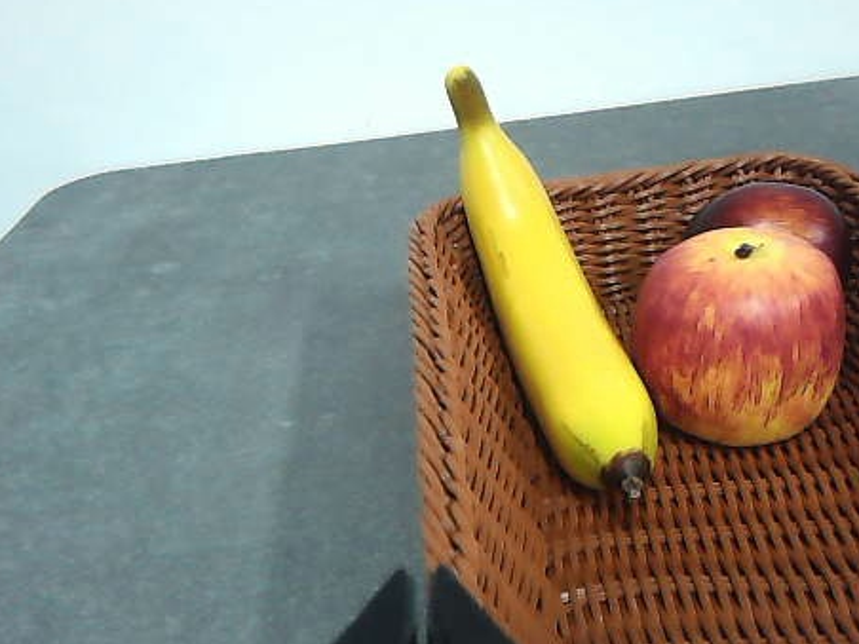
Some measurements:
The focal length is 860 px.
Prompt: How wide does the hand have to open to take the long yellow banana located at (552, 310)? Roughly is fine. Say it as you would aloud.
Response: Four centimetres

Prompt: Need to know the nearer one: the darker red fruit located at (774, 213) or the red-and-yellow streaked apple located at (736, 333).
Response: The red-and-yellow streaked apple

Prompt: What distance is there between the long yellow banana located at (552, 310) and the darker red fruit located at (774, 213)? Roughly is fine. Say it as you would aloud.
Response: Nine centimetres

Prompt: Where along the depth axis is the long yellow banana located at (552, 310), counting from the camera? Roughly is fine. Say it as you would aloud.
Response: Thirty-two centimetres

